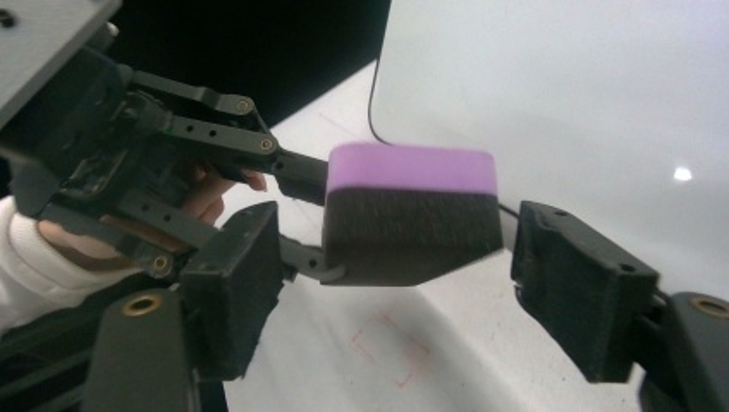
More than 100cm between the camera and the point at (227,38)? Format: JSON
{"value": false}
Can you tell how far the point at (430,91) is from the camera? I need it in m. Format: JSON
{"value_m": 0.259}
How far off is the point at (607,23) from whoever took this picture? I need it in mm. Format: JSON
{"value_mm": 159}
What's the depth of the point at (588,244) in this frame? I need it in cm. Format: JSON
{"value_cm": 7.5}
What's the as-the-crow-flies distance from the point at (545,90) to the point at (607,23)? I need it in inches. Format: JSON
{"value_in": 1.4}
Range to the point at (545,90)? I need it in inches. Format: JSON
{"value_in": 7.2}
